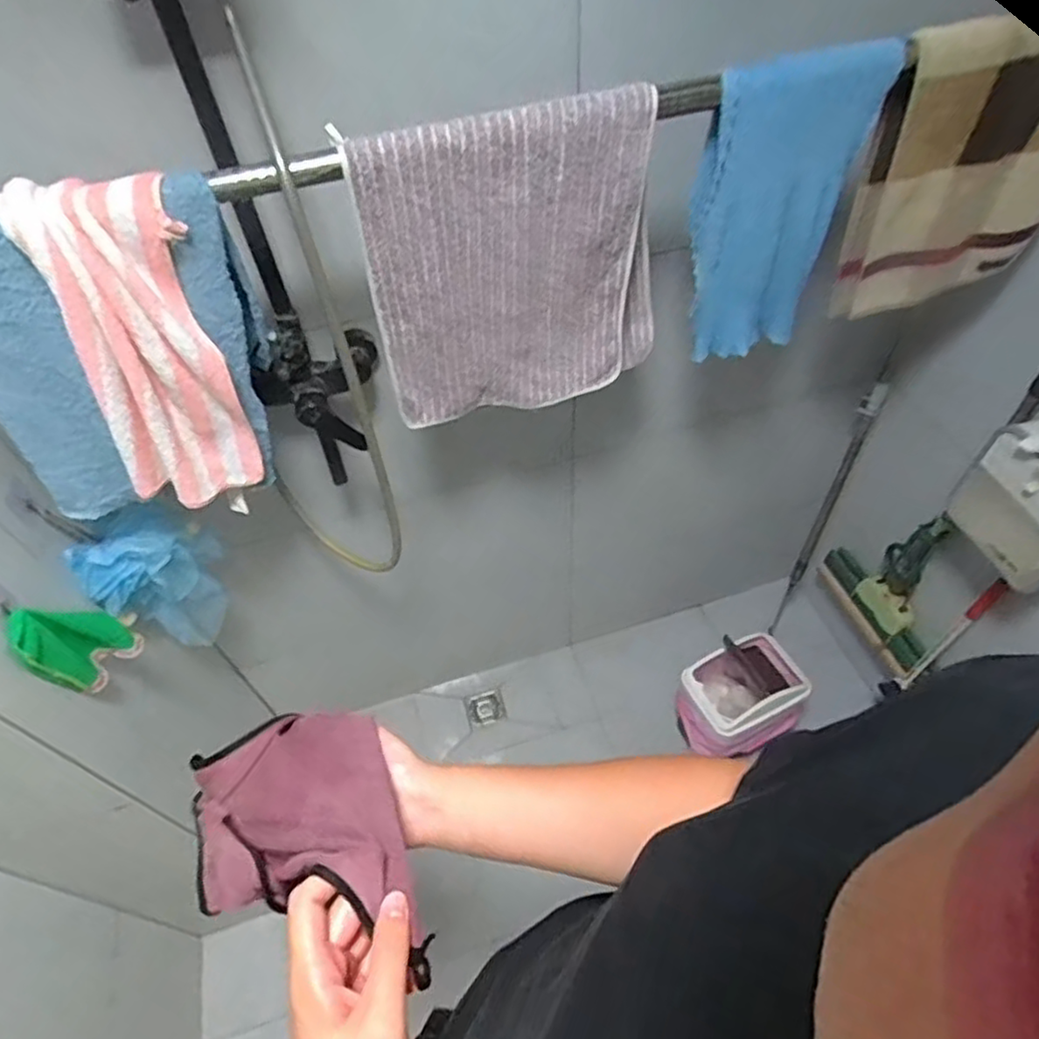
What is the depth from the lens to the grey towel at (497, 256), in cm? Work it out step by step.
Edges: (343, 169), (656, 106)
Physical span across the line of sight ≈ 37.6 cm
Span in the image = √((656 − 343)² + (169 − 106)²) = 319 px
Focal length ≈ 670 px
Distance = focal length × physical span / span in the image = 670 × 37.6 / 319 = 79.0 cm
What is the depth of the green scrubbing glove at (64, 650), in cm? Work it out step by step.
Edges: (5, 637), (143, 644)
Physical span across the line of sight ≈ 17.4 cm
Span in the image = √((143 − 5)² + (644 − 637)²) = 138 px
Distance = focal length × physical span / span in the image = 670 × 17.4 / 138 = 84.5 cm
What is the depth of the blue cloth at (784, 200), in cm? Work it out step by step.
Edges: (830, 46), (698, 362)
Physical span across the line of sight ≈ 42.3 cm
Span in the image = √((830 − 698)² + (362 − 46)²) = 342 px
Distance = focal length × physical span / span in the image = 670 × 42.3 / 342 = 82.9 cm
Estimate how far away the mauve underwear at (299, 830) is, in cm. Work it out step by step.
Edges: (195, 823), (402, 823)
Physical span across the line of sight ≈ 16.1 cm
Span in the image = 402 − 195 = 207 px
Distance = focal length × physical span / span in the image = 670 × 16.1 / 207 = 52.1 cm
